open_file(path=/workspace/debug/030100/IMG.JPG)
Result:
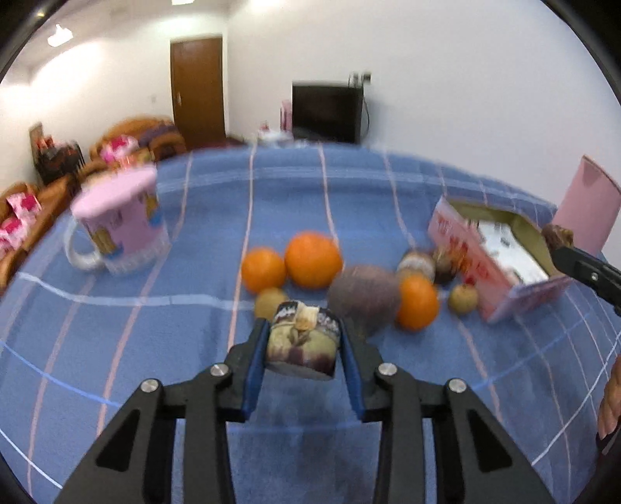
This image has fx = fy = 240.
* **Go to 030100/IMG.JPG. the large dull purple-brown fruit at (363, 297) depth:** 0.132 m.
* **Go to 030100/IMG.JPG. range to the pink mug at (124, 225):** 0.168 m.
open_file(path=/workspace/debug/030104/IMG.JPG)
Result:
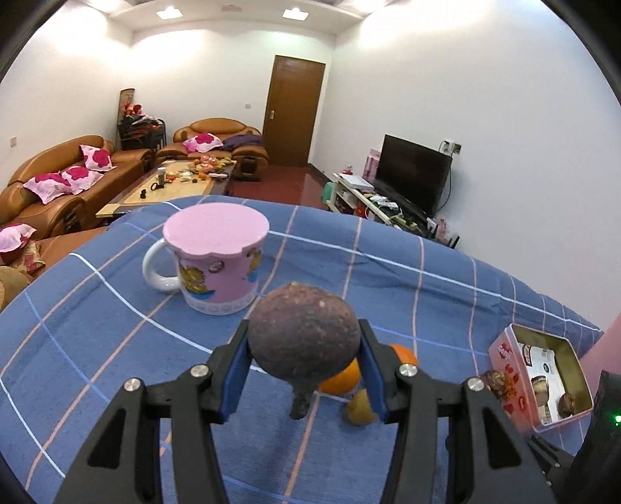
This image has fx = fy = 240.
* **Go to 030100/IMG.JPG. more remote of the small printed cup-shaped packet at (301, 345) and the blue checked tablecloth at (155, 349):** The blue checked tablecloth.
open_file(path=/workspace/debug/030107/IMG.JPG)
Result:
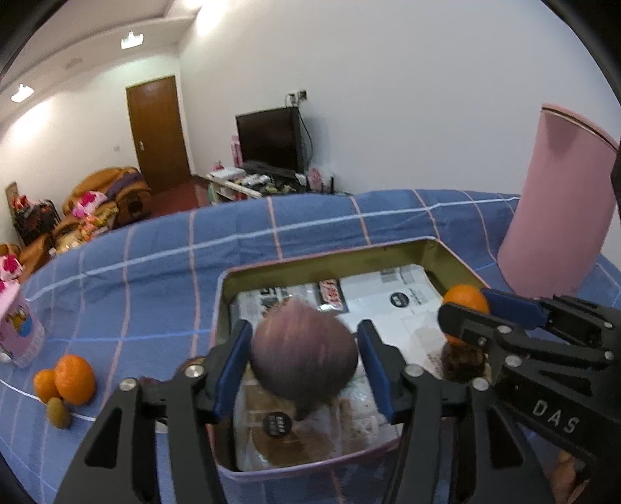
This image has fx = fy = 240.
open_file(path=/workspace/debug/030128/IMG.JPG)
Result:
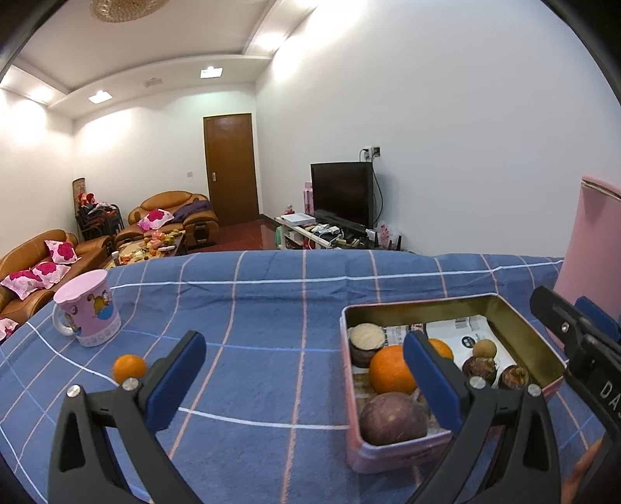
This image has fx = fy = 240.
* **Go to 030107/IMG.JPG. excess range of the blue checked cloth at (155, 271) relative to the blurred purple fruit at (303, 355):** 0.132 m.
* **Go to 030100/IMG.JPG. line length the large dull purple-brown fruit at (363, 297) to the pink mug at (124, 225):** 0.206 m.
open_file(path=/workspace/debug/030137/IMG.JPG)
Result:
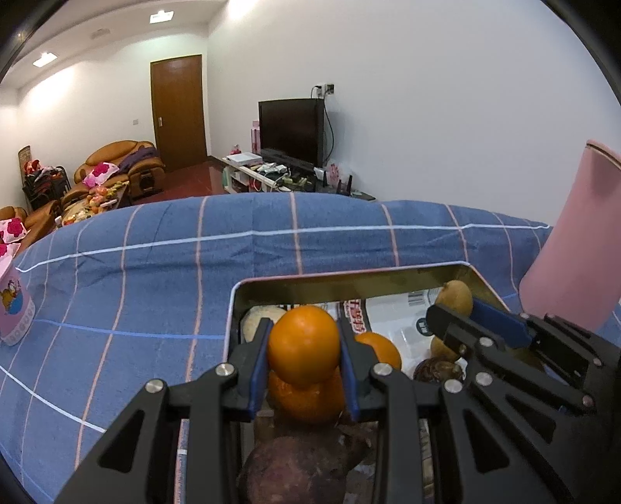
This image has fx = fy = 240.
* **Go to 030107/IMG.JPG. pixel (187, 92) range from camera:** 2.692 m.
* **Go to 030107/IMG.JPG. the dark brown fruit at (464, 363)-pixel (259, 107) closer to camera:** The dark brown fruit at (464, 363).
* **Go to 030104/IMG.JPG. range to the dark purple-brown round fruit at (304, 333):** 0.088 m.
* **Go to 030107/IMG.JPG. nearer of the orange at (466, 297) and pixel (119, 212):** The orange at (466, 297).
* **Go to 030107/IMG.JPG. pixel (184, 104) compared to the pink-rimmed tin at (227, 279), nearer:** The pink-rimmed tin at (227, 279).
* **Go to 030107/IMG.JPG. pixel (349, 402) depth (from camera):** 0.136 m.
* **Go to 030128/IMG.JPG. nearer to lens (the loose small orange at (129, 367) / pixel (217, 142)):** The loose small orange at (129, 367).
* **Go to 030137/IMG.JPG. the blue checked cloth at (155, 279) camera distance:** 0.193 m.
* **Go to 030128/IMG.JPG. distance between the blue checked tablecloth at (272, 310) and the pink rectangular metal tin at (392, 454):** 0.212 m.
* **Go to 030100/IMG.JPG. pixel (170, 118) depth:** 2.876 m.
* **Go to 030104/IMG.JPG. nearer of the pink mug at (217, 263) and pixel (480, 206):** The pink mug at (217, 263).
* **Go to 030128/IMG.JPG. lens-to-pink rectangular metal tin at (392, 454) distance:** 0.096 m.
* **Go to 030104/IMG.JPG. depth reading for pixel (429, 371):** 0.201 m.
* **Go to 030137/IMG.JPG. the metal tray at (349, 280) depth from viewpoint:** 0.174 m.
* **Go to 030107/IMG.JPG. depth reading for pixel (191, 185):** 3.587 m.
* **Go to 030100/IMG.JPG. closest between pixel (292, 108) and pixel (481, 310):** Pixel (481, 310).
